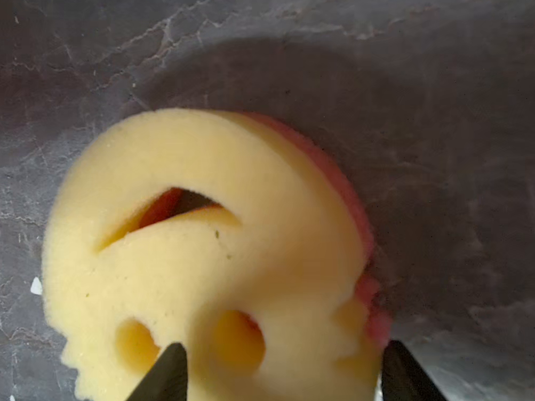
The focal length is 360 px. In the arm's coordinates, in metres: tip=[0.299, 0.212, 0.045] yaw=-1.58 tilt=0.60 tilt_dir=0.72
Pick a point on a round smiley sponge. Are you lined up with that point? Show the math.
Round smiley sponge: pixel (234, 277)
Where the gripper would land if it went straight down: (275, 365)
Gap right in the picture ≈ -0.009 m
Gap up in the picture ≈ 0.023 m
Picture right, in the arm's axes = (cos(yaw), sin(yaw)) = (cos(-1.58), sin(-1.58)) = (-0.009, -1.000)
Picture up, in the arm's axes = (-sin(yaw), cos(yaw)) = (1.000, -0.009)
Move = gap right × picture right + gap up × picture up = -0.009 × (-0.009, -1.000) + 0.023 × (1.000, -0.009) = (0.023, 0.009) m
Goal = tip + move = (0.299, 0.212) + (0.023, 0.009) = (0.322, 0.221) m
Distance to move = √(0.023² + 0.009²) = 0.025 m
Lined up (within 0.02 m)? 0.025 ≥ 0.02, so no
